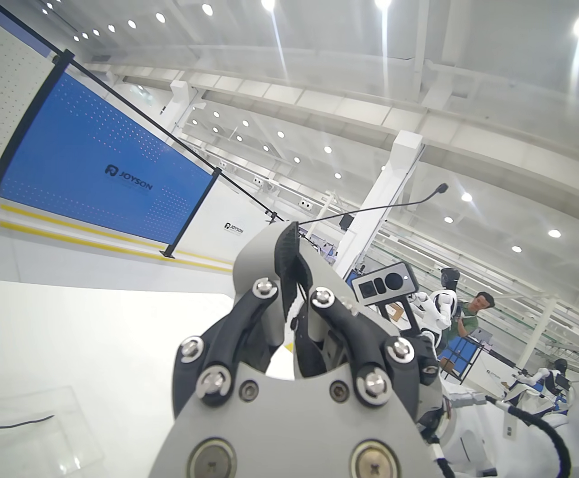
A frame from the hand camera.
Comparing how far the spot at (161, 365) and the spot at (73, 376) are from the camera, the nearer is the spot at (73, 376).
The distance from the camera to the spot at (101, 198) comes out to 1.61 m.
The z-distance from the camera to the spot at (116, 155) is 1.56 m.
Given the spot at (286, 156) and the spot at (160, 230), the farther one from the lens is the spot at (286, 156).
Seen from the camera, the spot at (156, 308) lies at a depth of 0.51 m.
